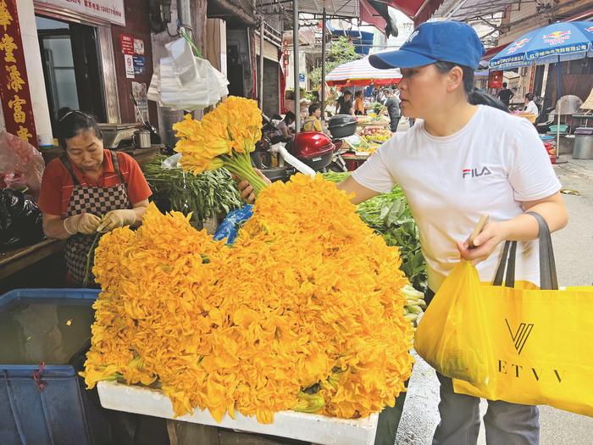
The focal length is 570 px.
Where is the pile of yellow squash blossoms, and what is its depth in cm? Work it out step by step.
Position in the image: (256, 309)
Endpoints: (96, 309), (403, 312)
Size in pixels = √((403 - 96)² + (312 - 309)²) = 307 px
Actual size ≈ 70.7 cm
Distance from the camera = focal length × actual size / size in pixels = 570 × 70.7 / 307 = 131.3 cm
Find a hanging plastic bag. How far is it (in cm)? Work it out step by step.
Position in the image: (457, 329)
Endpoints: (457, 264), (458, 378)
Size in pixels = √((458 - 457)² + (378 - 264)²) = 114 px
Actual size ≈ 28.9 cm
Distance from the camera = focal length × actual size / size in pixels = 570 × 28.9 / 114 = 144.5 cm
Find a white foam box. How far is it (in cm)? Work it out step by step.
Position in the image: (242, 422)
Endpoints: (100, 397), (372, 437)
Size in pixels = √((372 - 100)² + (437 - 397)²) = 275 px
Actual size ≈ 61.8 cm
Distance from the camera = focal length × actual size / size in pixels = 570 × 61.8 / 275 = 128.1 cm
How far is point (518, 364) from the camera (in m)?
1.500
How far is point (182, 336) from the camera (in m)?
1.296
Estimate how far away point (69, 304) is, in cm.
177.5
